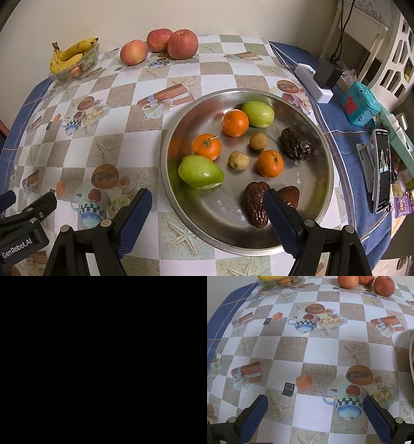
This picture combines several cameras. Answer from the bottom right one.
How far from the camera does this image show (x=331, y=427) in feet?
0.537

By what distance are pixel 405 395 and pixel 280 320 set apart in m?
0.341

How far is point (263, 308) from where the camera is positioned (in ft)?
1.050

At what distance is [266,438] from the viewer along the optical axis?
165 mm

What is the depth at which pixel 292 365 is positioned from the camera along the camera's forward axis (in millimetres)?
222

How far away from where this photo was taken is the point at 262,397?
0.099m

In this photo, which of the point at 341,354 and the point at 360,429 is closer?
the point at 360,429

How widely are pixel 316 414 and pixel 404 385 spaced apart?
0.601ft

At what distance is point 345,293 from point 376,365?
0.234 metres

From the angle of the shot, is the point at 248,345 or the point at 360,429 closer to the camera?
the point at 360,429

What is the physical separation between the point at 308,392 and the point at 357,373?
0.316 ft

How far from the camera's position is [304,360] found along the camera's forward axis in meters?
0.224

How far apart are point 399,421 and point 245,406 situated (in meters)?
0.254

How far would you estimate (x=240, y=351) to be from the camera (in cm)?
26.1

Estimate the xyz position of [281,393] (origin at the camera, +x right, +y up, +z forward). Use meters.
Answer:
(-0.053, -0.062, 0.200)

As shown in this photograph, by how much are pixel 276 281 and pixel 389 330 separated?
403mm

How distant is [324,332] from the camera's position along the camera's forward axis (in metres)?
0.247

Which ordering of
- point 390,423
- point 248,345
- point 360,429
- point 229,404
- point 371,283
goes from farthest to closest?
point 371,283
point 248,345
point 229,404
point 360,429
point 390,423

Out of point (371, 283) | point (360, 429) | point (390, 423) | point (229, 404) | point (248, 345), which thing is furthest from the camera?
point (371, 283)

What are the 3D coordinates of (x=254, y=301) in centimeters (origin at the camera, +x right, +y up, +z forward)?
(-21.5, 21.9, 35.5)

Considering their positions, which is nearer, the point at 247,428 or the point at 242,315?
the point at 247,428

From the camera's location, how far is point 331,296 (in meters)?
0.290

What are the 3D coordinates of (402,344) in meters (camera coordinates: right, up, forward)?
(0.216, 0.037, 0.204)
